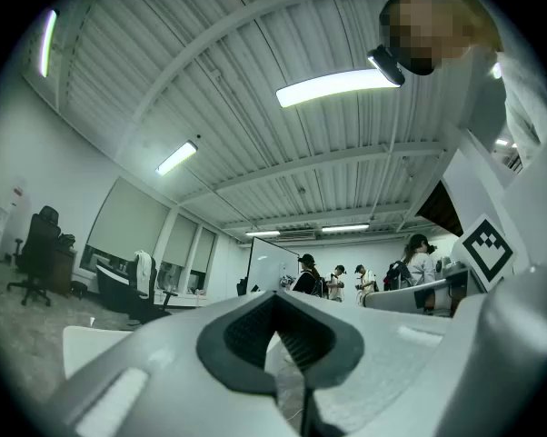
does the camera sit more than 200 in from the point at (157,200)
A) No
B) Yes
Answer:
A
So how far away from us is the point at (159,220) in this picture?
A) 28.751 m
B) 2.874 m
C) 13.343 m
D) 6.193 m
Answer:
B
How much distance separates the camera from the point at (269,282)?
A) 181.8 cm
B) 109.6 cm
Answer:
A
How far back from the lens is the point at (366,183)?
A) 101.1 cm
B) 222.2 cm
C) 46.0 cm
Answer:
B
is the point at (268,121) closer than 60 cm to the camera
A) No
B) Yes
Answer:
A
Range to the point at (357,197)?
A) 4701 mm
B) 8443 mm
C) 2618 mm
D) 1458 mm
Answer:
C
